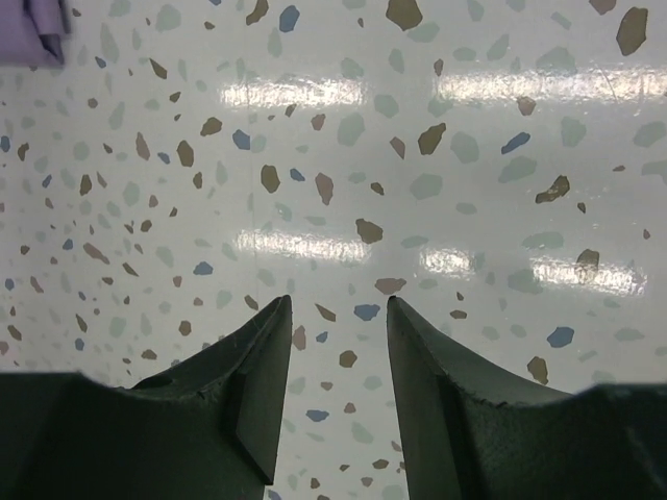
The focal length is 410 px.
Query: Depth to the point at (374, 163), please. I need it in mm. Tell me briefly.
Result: About 253 millimeters from the camera.
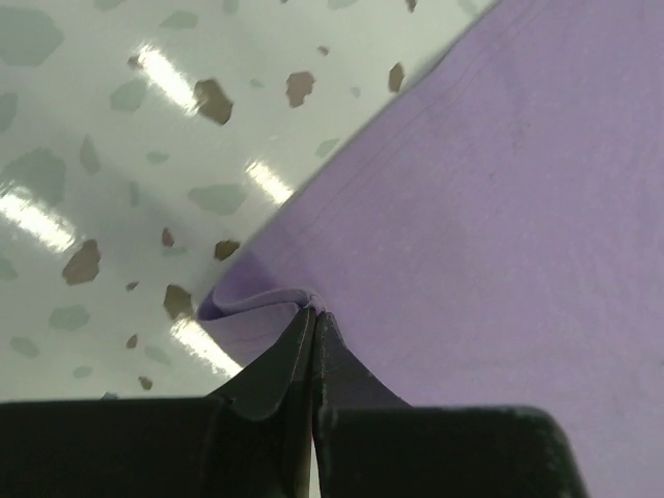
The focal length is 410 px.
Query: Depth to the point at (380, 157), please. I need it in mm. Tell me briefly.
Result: About 204 millimeters from the camera.
